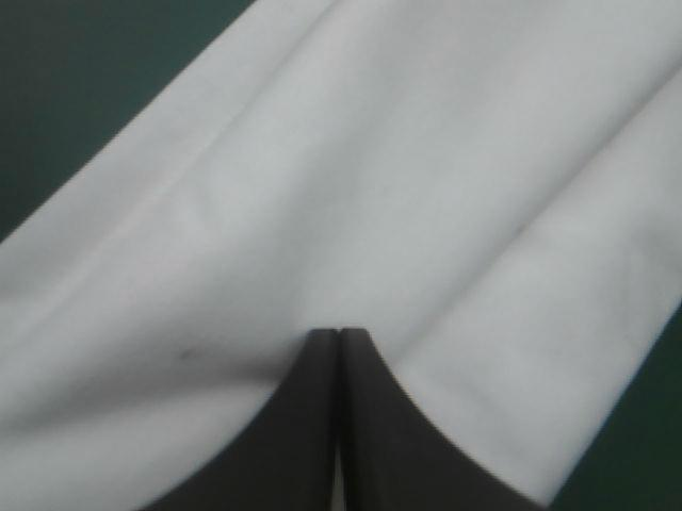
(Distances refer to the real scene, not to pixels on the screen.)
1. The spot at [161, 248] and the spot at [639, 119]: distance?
~12.8 cm
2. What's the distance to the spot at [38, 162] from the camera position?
~11.0 cm
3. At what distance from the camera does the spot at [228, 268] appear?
~11.2 cm
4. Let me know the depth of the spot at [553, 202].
~13.8 cm
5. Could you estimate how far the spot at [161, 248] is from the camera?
~11.2 cm
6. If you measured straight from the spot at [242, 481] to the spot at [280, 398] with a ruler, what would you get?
~2.3 cm
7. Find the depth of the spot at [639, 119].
~14.5 cm
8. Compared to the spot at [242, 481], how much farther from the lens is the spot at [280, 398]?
~2.3 cm
